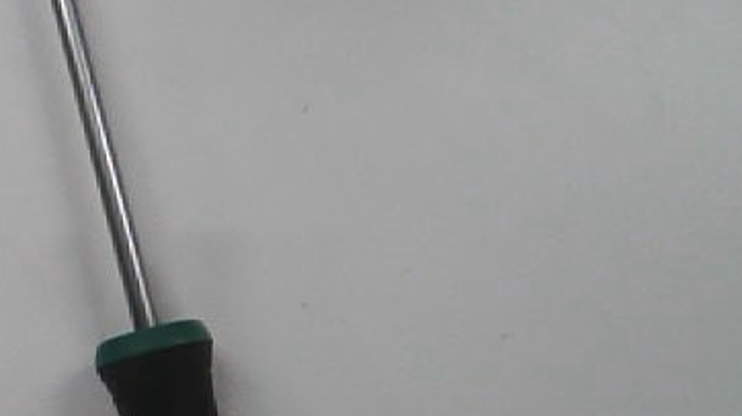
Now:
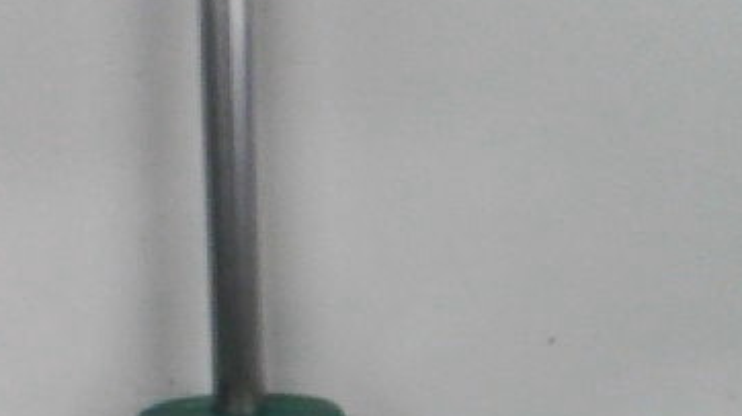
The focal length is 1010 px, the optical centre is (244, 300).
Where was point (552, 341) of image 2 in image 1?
[322, 319]
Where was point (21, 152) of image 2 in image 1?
[46, 231]
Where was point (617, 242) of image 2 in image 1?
[350, 267]
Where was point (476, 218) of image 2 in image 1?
[278, 257]
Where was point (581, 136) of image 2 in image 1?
[327, 216]
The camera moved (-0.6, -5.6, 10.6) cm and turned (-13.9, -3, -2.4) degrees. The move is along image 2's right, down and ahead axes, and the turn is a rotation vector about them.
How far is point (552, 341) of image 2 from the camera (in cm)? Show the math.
Same point in image 1: (322, 319)
Lens distortion: small
With the camera's turn undone = (322, 319) rotated by (13.9, 3, 2.4) degrees = (383, 74)
Parallax in y = 74 - 341 = -267 px
Pixels from centre = 74 - 300 = -226 px
Depth = (focal length * move down - pixels from centre * move ahead) / parallax = (1010 * (-5.6) - (-226) * 10.6) / (-267) = (-5656 - (-2395.6)) / (-267) = -3260.4 / (-267) = 12.2 cm
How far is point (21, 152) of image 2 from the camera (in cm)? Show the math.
Same point in image 1: (46, 231)
Lens distortion: small
With the camera's turn undone = (46, 231) rotated by (13.9, 3, 2.4) degrees = (101, -30)
Parallax in y = -30 - 152 = -182 px
Pixels from centre = -30 - 300 = -330 px
Depth = (focal length * move down - pixels from centre * move ahead) / parallax = (1010 * (-5.6) - (-330) * 10.6) / (-182) = (-5656 - (-3498)) / (-182) = -2158 / (-182) = 11.9 cm
